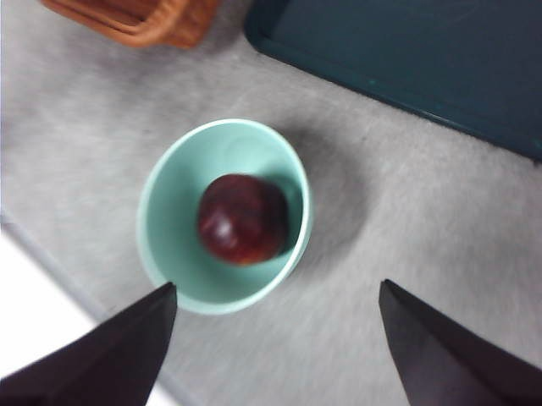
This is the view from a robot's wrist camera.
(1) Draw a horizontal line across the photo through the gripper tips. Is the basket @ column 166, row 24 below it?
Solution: no
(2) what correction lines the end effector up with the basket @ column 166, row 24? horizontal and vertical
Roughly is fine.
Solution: 8cm to the left and 9cm up
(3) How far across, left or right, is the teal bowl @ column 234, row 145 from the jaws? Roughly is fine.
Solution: 3cm to the left
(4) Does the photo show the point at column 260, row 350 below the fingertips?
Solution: yes
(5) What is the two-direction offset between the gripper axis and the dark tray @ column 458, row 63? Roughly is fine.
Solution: 12cm to the right and 7cm up
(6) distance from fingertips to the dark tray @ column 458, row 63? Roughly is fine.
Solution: 21cm
